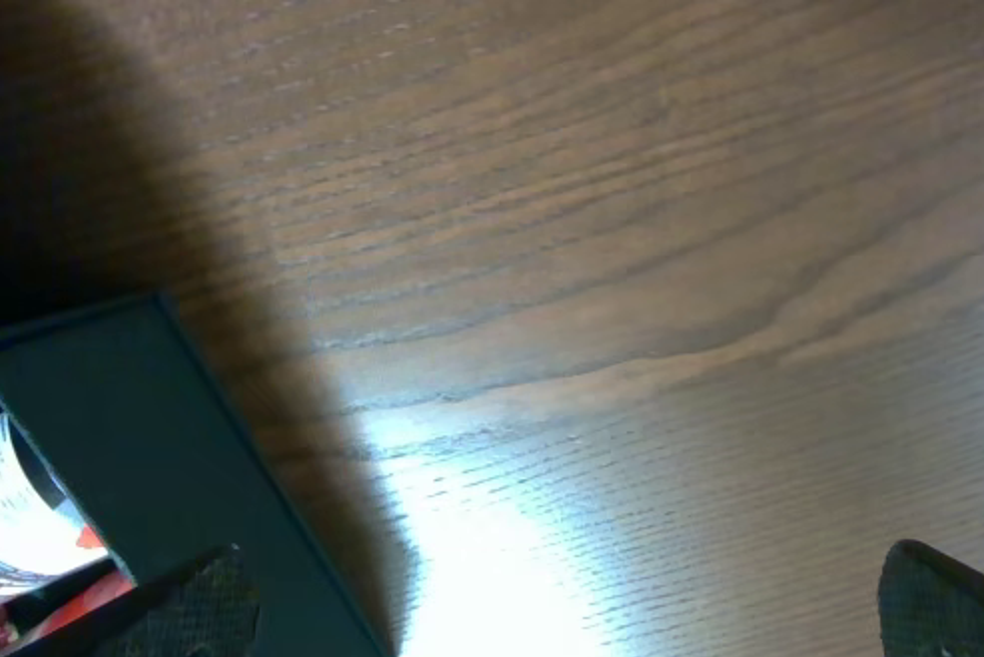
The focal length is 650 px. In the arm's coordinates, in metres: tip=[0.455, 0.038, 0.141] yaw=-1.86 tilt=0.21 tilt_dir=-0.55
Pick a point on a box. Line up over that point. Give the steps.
Box: pixel (94, 372)
Going straight down, the gripper lands at: (536, 358)
Error right in the picture ≈ -0.130 m
Error up in the picture ≈ 0.008 m, after correcting for the viewing angle (in raw pixels, the point is below the landing spot)
Picture right, in the arm's axes = (cos(yaw), sin(yaw)) = (cos(-1.86), sin(-1.86)) = (-0.285, -0.958)
Picture up, in the arm's axes = (-sin(yaw), cos(yaw)) = (0.958, -0.285)
Move = error right * picture right + error up * picture up = -0.130 * (-0.285, -0.958) + 0.008 * (0.958, -0.285) = (0.045, 0.122) m
Goal = tip + move = (0.455, 0.038) + (0.045, 0.122) = (0.500, 0.160) m
Distance to move = sqrt(0.045^2 + 0.122^2) = 0.130 m
Lined up before moving (within 0.02 m)? 0.130 >= 0.02, so no
